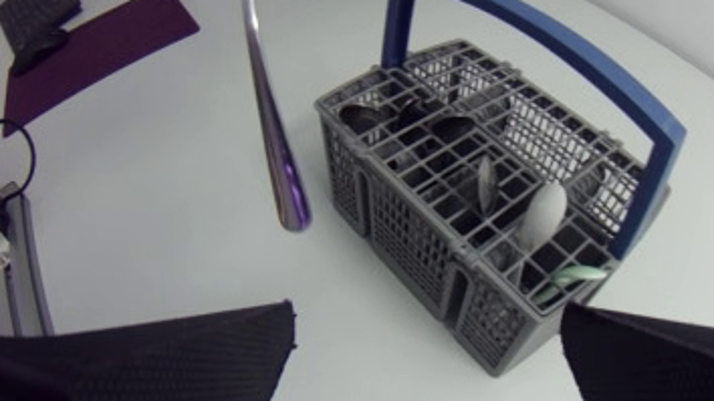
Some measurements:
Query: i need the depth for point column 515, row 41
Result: 58.0 cm
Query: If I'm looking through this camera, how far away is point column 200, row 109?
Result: 51.7 cm
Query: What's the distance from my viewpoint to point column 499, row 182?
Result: 25.6 cm
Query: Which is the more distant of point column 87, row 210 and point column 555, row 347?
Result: point column 87, row 210
